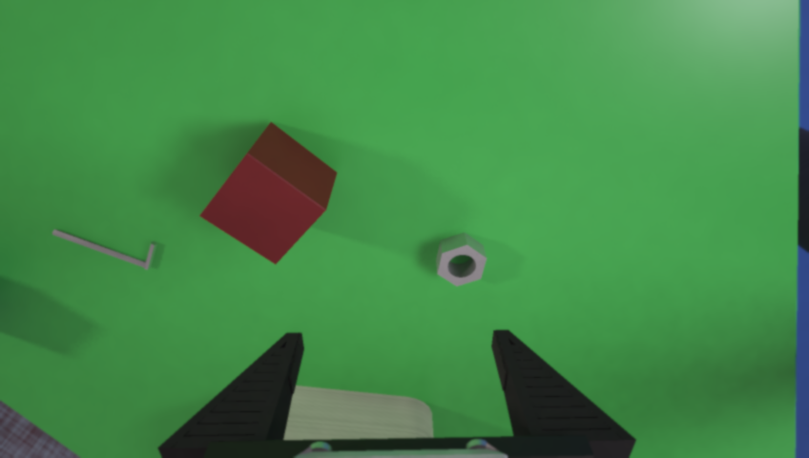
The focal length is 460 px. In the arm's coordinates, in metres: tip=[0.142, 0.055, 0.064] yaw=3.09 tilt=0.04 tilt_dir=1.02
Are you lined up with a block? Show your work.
Block: pixel (272, 195)
Going straight down, the gripper lands at: (400, 180)
Gap right in the picture ≈ -0.058 m
Gap up in the picture ≈ 0.012 m (as if seen from straight overhead; perspective puts the point's pixel below the landing spot)
Picture right, in the arm's axes = (cos(yaw), sin(yaw)) = (cos(3.09), sin(3.09)) = (-0.999, 0.052)
Picture up, in the arm's axes = (-sin(yaw), cos(yaw)) = (-0.052, -0.999)
Move = gap right × picture right + gap up × picture up = -0.058 × (-0.999, 0.052) + 0.012 × (-0.052, -0.999) = (0.057, -0.015) m
Target = tip + move = (0.142, 0.055) + (0.057, -0.015) = (0.199, 0.040) m
Length of the move = √(0.057² + (-0.015)²) = 0.059 m
Lined up (within 0.02 m)? 0.059 ≥ 0.02, so no
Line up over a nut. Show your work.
Nut: pixel (465, 268)
Going straight down, the gripper lands at: (400, 180)
Gap right in the picture ≈ 0.038 m
Gap up in the picture ≈ -0.055 m
Picture right, in the arm's axes = (cos(yaw), sin(yaw)) = (cos(3.09), sin(3.09)) = (-0.999, 0.052)
Picture up, in the arm's axes = (-sin(yaw), cos(yaw)) = (-0.052, -0.999)
Move = gap right × picture right + gap up × picture up = 0.038 × (-0.999, 0.052) + (-0.055) × (-0.052, -0.999) = (-0.035, 0.057) m
Target = tip + move = (0.142, 0.055) + (-0.035, 0.057) = (0.107, 0.112) m
Length of the move = √((-0.035)² + 0.057²) = 0.067 m
Lined up before moving (within 0.02 m)? 0.067 ≥ 0.02, so no
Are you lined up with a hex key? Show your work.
Hex key: pixel (110, 251)
Going straight down, the gripper lands at: (400, 180)
Gap right in the picture ≈ -0.171 m
Gap up in the picture ≈ -0.046 m
Picture right, in the arm's axes = (cos(yaw), sin(yaw)) = (cos(3.09), sin(3.09)) = (-0.999, 0.052)
Picture up, in the arm's axes = (-sin(yaw), cos(yaw)) = (-0.052, -0.999)
Move = gap right × picture right + gap up × picture up = -0.171 × (-0.999, 0.052) + (-0.046) × (-0.052, -0.999) = (0.173, 0.037) m
Target = tip + move = (0.142, 0.055) + (0.173, 0.037) = (0.315, 0.092) m
Length of the move = √(0.173² + 0.037²) = 0.177 m
Lined up (within 0.02 m)? 0.177 ≥ 0.02, so no
